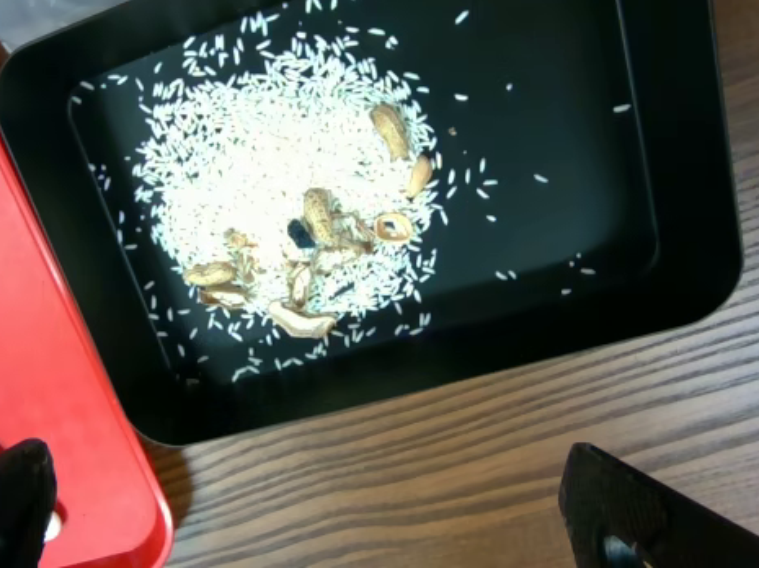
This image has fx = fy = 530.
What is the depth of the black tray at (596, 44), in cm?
21.0
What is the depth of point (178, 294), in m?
0.271
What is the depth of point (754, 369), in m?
0.252
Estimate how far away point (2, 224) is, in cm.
27.1
